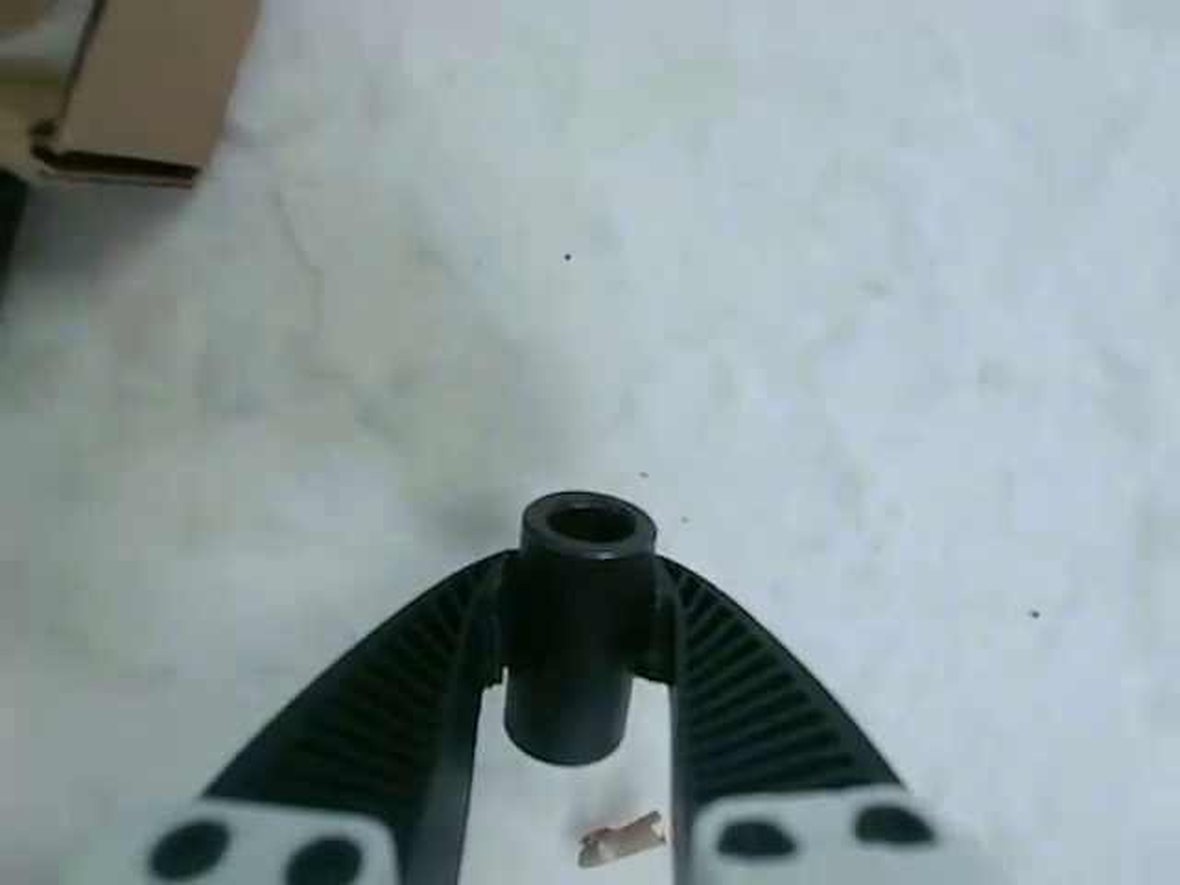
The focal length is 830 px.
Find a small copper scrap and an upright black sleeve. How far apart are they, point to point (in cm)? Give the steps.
Small copper scrap: pixel (616, 843), depth ≈ 16.0 cm
Upright black sleeve: pixel (581, 620), depth ≈ 11.2 cm
Offset in the image plane ≈ 5.3 cm
Depth offset = 16.0 - 11.2 = 4.8 cm
Total distance = √(offset in the image plane² + depth offset²) = √(5.3² + 4.8²) = 7.2 cm
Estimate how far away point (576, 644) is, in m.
0.11
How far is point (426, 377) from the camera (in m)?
0.14
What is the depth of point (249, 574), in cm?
14.8
